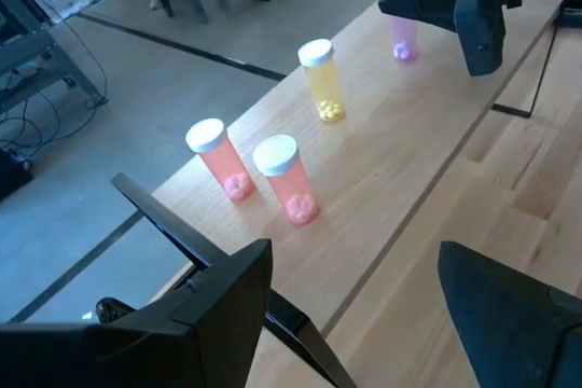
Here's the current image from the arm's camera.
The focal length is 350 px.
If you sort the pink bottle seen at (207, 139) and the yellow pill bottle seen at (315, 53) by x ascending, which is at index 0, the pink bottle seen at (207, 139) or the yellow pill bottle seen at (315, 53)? the pink bottle
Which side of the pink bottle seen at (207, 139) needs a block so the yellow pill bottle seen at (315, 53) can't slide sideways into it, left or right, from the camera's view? right
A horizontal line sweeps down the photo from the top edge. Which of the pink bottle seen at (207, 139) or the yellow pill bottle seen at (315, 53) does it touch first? the yellow pill bottle
